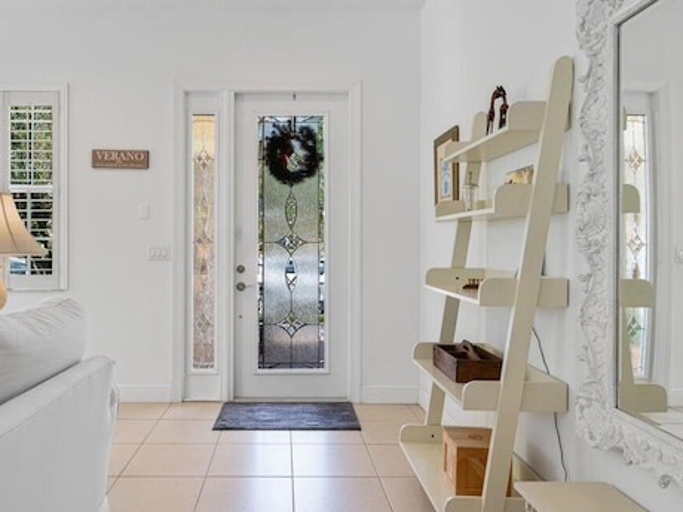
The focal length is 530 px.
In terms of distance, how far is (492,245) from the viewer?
8.49 ft

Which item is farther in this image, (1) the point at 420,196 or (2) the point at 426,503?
(1) the point at 420,196

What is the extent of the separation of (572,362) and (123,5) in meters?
3.55

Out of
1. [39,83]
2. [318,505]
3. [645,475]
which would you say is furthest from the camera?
[39,83]

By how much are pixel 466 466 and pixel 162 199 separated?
266 centimetres

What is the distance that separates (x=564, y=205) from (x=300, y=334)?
7.84 feet

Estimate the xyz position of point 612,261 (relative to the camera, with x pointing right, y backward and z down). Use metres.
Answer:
(0.77, -1.61, 0.02)

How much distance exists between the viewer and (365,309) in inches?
152

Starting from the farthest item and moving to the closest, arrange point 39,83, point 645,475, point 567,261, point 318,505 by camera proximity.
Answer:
point 39,83 > point 318,505 > point 567,261 > point 645,475

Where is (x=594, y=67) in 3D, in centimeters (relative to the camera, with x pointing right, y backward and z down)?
(76, -168, -57)

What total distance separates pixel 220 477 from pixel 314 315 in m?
1.51

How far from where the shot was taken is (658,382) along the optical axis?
4.75 ft

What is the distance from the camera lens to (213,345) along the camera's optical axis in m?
3.80

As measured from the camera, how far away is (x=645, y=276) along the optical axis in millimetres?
1482

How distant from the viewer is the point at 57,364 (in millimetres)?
1468

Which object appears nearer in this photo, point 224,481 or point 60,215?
point 224,481

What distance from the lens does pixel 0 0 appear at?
3439mm

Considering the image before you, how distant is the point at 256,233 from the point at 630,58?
269cm

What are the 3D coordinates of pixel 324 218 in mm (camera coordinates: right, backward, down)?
(-130, -3863, -269)

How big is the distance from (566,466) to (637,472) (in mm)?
389

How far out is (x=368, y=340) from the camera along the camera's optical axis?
3.86 m

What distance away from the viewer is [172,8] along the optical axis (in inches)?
144
